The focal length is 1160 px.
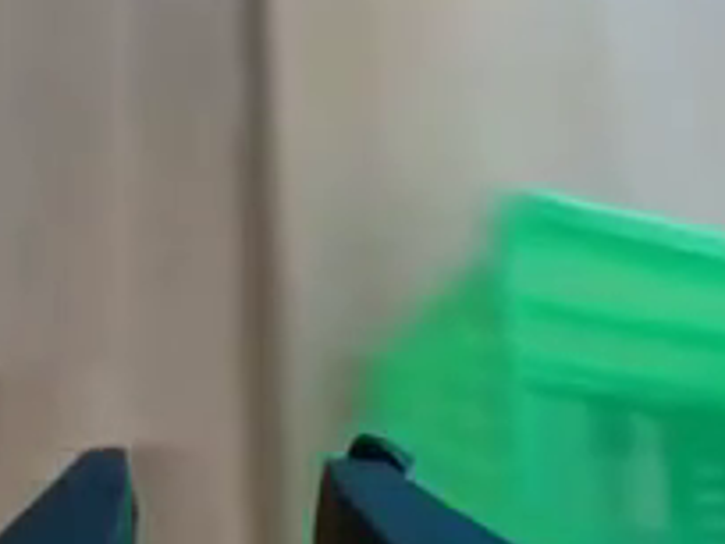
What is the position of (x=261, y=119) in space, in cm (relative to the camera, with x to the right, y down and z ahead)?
(-2.2, -3.2, 24.4)

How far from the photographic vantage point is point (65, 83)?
380 millimetres

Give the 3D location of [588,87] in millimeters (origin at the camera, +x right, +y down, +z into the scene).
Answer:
(52, -44, 294)

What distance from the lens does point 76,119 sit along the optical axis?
379 millimetres

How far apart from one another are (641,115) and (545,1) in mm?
37

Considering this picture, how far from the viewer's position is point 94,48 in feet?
1.28

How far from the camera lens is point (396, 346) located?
24.1cm

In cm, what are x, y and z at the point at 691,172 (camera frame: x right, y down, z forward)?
(7.8, -2.4, 30.6)

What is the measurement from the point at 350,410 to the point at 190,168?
18.8 cm

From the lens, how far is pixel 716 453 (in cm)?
27.2

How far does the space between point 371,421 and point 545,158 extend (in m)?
0.08

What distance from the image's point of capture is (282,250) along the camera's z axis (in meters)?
0.23

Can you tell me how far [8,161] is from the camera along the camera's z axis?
0.36 meters

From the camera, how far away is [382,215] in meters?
0.25

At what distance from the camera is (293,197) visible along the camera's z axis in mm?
238
